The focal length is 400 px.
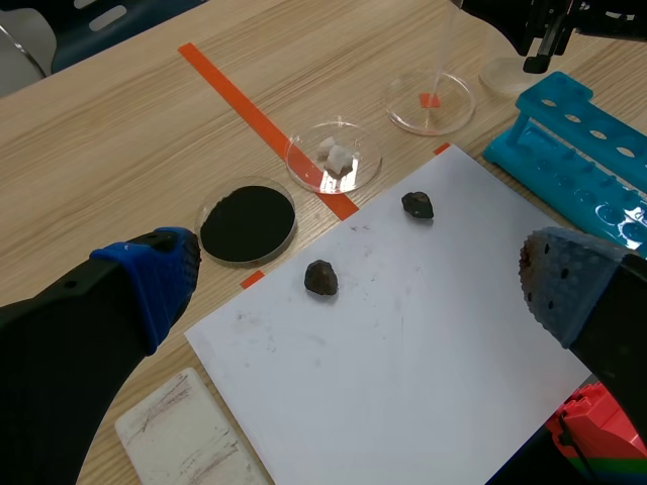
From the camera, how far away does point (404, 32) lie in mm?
474

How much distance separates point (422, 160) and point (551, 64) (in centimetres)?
20.5

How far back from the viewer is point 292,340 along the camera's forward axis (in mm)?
301

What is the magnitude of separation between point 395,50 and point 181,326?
0.382 m

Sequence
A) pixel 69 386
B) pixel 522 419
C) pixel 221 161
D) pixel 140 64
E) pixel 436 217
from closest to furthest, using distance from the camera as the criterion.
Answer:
1. pixel 69 386
2. pixel 522 419
3. pixel 436 217
4. pixel 221 161
5. pixel 140 64

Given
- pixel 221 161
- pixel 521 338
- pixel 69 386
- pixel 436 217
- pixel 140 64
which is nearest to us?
pixel 69 386

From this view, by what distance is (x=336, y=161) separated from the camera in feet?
1.233

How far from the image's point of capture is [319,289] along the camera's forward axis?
31.1cm

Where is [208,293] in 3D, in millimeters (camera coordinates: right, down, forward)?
(-96, 36, 324)

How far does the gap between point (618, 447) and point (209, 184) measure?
362mm

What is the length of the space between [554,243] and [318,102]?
371 millimetres

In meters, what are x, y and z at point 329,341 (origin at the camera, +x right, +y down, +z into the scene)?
(0.002, 0.069, 0.299)

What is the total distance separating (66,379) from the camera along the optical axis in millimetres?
71

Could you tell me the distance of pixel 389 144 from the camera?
1.279 feet

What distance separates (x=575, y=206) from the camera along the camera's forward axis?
1.067ft

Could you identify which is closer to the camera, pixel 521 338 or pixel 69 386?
pixel 69 386

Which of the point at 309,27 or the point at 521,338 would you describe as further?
the point at 309,27

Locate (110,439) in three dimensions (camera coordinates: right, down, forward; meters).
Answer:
(-0.150, 0.131, 0.272)

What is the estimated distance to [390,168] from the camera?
376mm

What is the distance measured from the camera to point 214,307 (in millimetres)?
318

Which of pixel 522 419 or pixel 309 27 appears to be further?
pixel 309 27

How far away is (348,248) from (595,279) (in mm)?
257

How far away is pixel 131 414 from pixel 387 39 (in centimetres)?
46.3
